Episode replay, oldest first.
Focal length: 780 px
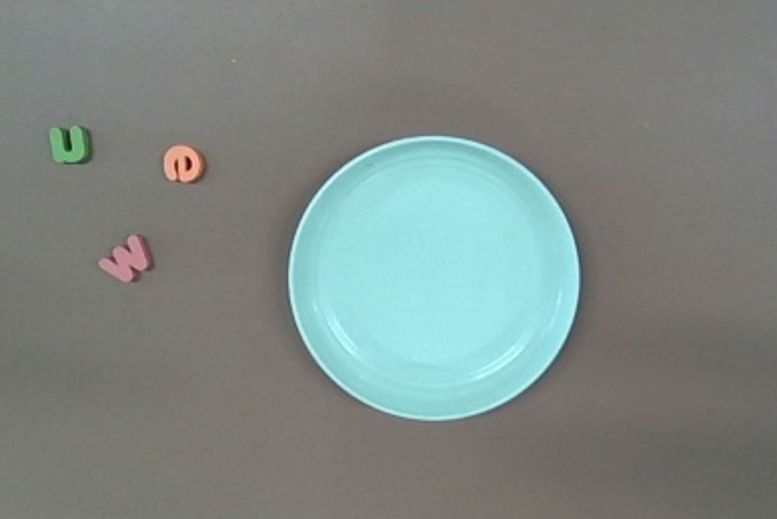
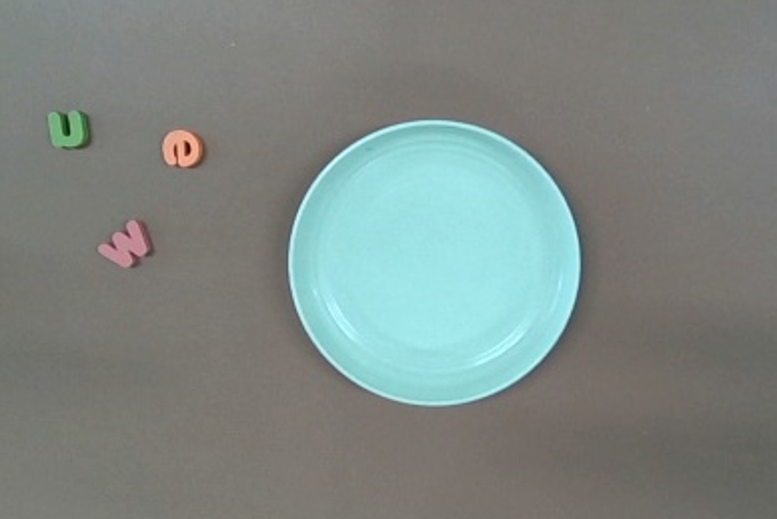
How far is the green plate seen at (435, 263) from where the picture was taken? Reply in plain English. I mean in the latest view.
The z-distance from the camera to the green plate seen at (435, 263) is 55.0 centimeters.

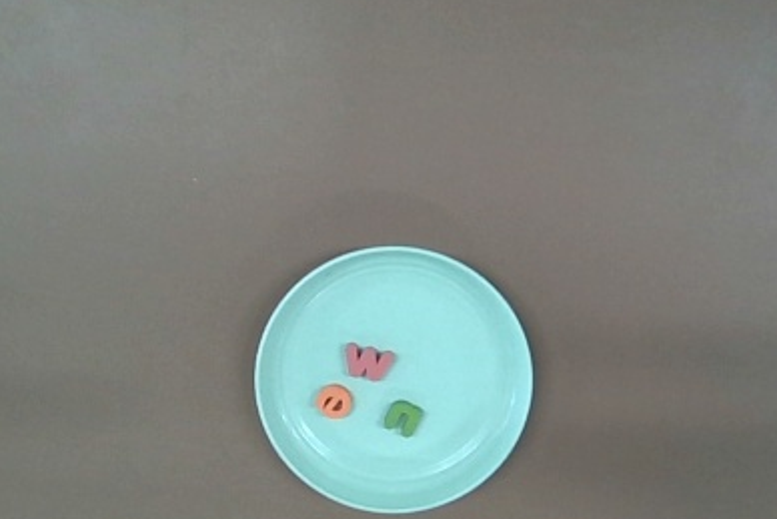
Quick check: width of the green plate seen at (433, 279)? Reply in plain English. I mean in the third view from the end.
To fit around the green plate seen at (433, 279), the fingers should spread 19.9 centimeters.

